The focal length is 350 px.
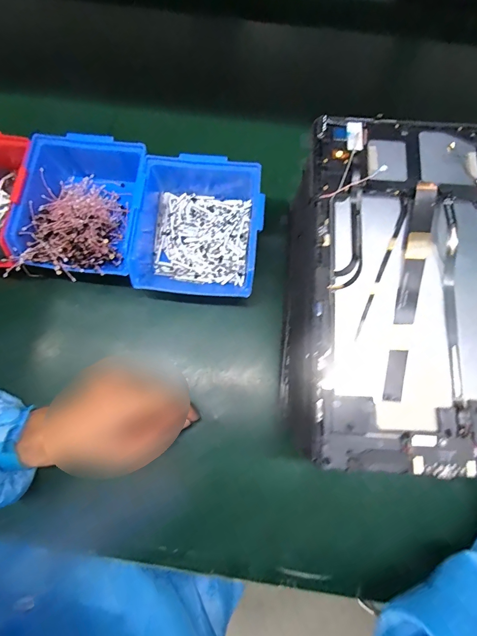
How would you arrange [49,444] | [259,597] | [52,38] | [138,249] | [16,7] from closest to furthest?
1. [49,444]
2. [138,249]
3. [16,7]
4. [52,38]
5. [259,597]

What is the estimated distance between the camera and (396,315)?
0.230 m

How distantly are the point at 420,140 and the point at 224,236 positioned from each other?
0.210 m

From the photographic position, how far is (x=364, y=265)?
9.34 inches

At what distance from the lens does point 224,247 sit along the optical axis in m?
0.398

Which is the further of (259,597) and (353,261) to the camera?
(259,597)

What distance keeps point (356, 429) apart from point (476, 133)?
234 mm

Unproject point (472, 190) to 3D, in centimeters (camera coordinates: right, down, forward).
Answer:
(16.6, -9.1, 24.8)

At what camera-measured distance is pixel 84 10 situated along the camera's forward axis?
1.907 ft

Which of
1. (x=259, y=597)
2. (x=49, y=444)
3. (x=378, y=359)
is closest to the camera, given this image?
(x=378, y=359)

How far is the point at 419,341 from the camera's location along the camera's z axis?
227 millimetres

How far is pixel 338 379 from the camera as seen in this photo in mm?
218

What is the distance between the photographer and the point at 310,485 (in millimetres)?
357

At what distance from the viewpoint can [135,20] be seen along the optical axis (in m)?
0.625

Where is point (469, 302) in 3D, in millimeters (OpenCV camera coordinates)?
(154, -11, 232)

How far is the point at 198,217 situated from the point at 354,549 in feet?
1.251

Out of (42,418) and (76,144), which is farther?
(76,144)

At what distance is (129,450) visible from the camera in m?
0.323

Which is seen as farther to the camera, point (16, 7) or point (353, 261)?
point (16, 7)

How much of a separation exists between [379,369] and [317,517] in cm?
21.3

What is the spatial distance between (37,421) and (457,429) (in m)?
0.332

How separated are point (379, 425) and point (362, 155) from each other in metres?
0.188

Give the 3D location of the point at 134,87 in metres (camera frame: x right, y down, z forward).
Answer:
(-0.230, -0.509, 0.771)
